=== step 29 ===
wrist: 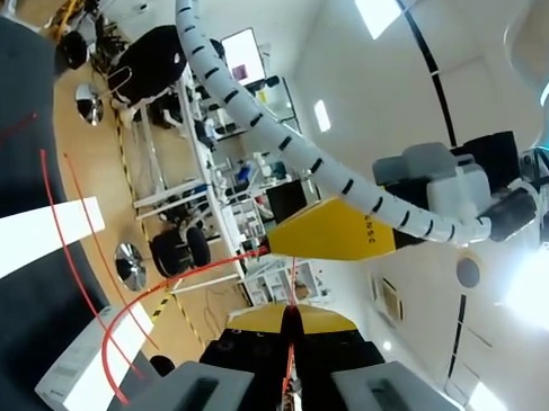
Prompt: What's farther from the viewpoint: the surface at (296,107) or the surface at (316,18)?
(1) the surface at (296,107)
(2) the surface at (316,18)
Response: (1) the surface at (296,107)

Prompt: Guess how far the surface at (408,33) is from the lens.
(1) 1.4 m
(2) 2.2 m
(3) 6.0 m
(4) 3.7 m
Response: (1) 1.4 m

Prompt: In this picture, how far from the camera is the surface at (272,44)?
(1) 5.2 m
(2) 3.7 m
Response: (2) 3.7 m

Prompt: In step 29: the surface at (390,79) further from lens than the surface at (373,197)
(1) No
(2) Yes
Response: (2) Yes

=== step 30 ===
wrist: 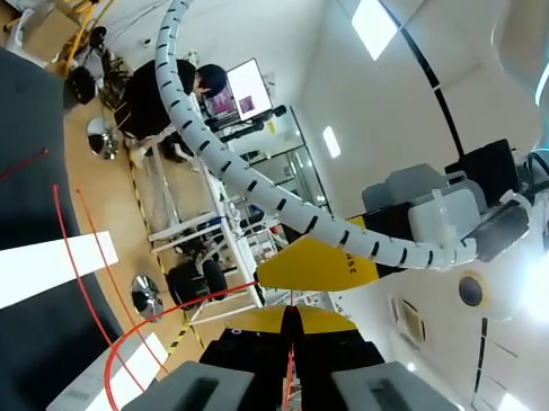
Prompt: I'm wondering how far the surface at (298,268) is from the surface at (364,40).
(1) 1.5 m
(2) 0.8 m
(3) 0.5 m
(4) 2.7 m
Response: (4) 2.7 m

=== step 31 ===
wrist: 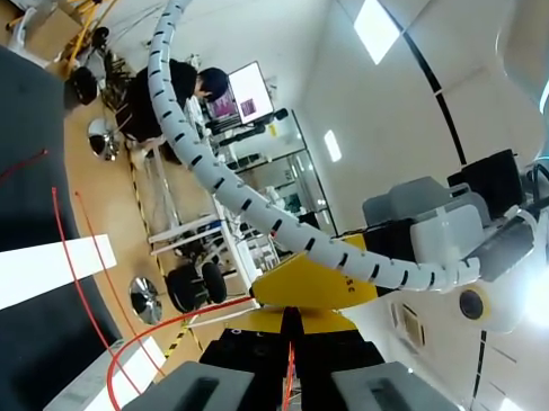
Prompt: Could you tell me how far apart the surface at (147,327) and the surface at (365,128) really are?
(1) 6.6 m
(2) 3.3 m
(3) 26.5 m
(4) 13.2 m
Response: (2) 3.3 m

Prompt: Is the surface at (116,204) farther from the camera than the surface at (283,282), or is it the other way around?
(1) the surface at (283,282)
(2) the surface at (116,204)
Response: (2) the surface at (116,204)

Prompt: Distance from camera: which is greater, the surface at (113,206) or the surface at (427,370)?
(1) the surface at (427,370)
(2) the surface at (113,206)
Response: (1) the surface at (427,370)

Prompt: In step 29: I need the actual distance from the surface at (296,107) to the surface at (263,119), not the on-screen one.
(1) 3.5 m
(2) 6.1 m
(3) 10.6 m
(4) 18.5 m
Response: (2) 6.1 m

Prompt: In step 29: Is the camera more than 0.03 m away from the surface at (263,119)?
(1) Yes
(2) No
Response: (1) Yes

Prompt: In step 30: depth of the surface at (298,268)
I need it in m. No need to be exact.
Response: 0.1 m

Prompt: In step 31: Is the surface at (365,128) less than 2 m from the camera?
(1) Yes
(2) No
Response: (2) No

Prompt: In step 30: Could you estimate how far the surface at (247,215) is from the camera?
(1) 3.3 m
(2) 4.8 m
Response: (1) 3.3 m

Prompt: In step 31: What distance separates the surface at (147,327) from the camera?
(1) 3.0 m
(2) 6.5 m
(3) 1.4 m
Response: (3) 1.4 m

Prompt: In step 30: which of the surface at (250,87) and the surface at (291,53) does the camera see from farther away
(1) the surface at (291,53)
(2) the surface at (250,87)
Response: (1) the surface at (291,53)

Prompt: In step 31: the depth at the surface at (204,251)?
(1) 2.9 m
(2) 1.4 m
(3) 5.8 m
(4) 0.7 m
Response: (1) 2.9 m

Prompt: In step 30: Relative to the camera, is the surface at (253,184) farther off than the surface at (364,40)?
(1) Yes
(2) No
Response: (2) No

